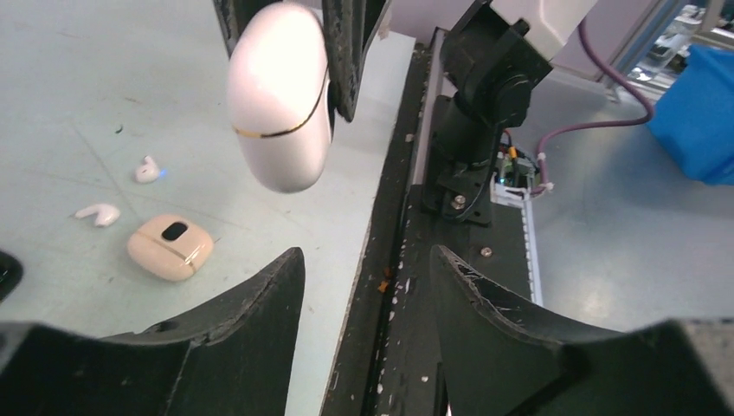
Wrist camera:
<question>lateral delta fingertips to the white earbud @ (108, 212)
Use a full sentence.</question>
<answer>The lateral offset of the white earbud @ (108, 212) from the gripper fingertips is 7.7in to the left.</answer>
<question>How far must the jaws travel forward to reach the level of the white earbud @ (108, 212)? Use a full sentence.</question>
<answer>The along-axis distance from the fingertips to the white earbud @ (108, 212) works out to 3.8in.</answer>
